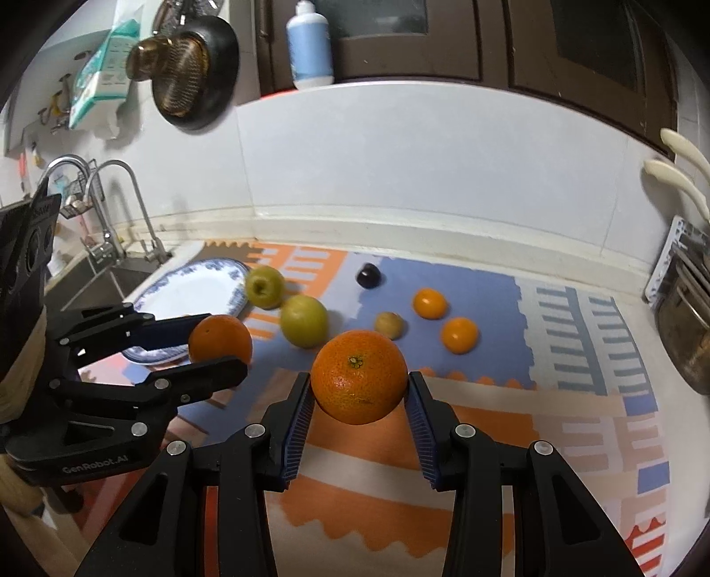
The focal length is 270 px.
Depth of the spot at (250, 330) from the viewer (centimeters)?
28 cm
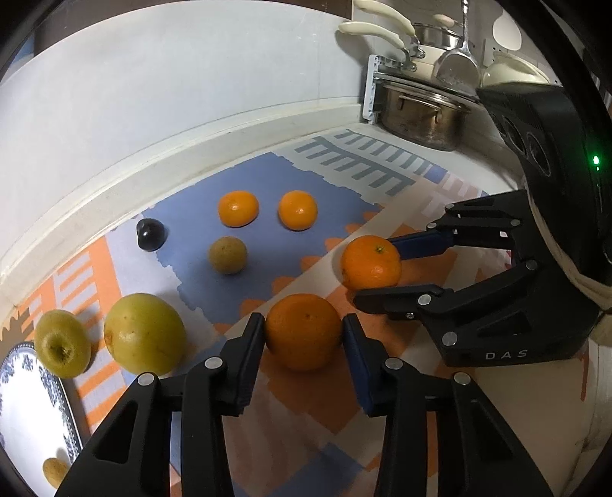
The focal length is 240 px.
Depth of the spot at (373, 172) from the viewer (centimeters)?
28 cm
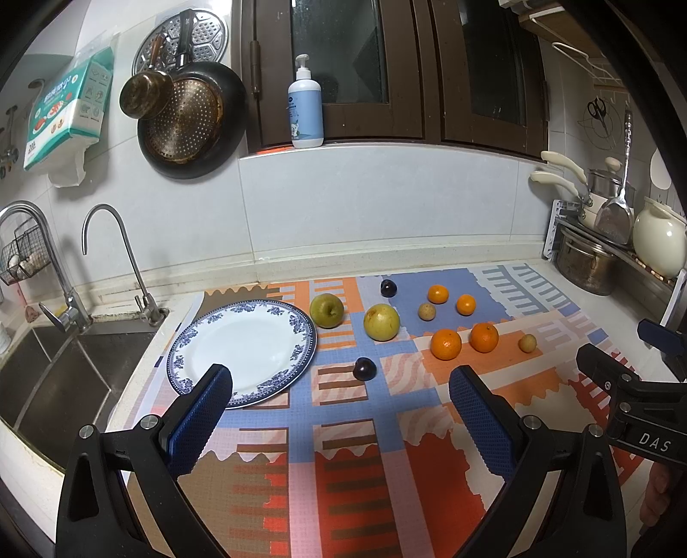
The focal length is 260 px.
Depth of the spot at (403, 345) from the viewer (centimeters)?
34 cm
